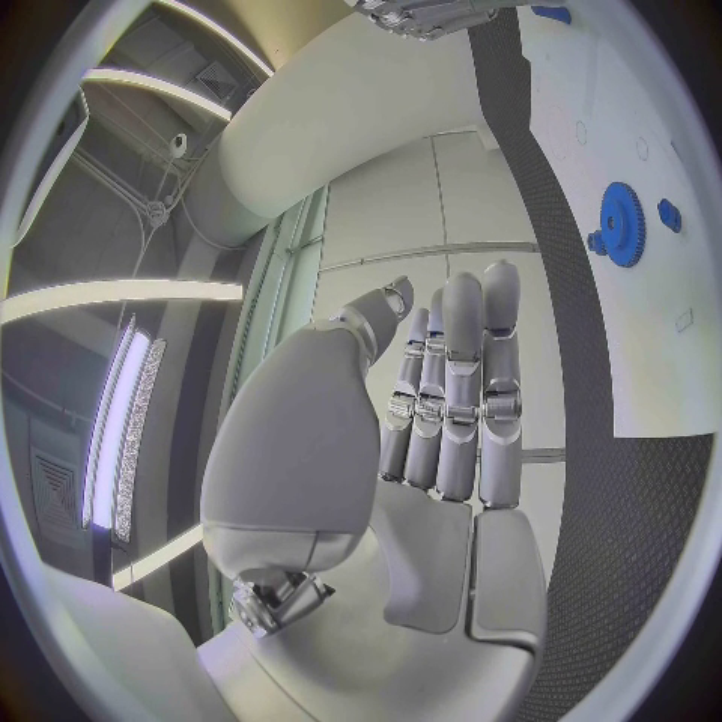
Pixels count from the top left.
(1) How far is the point at (x=415, y=158) from me, looking through this camera?
Solution: That's 108.9 cm.
(2) Pick the nearer of the point at (x=226, y=242) and the point at (x=212, y=217).
Solution: Should be the point at (x=212, y=217).
(3) Which is the more distant of the point at (x=236, y=316) and the point at (x=507, y=196)?
Solution: My answer is the point at (x=236, y=316).
(4) How far is the point at (x=387, y=173) from me, looking through this camera?
Solution: That's 117.3 cm.
(5) what depth is the point at (x=336, y=289) at
Solution: Depth: 121.3 cm.
(6) Estimate, in the real 3D scene, the distance from the point at (x=387, y=173) to the point at (x=415, y=158).
Solution: 21.5 cm or so.
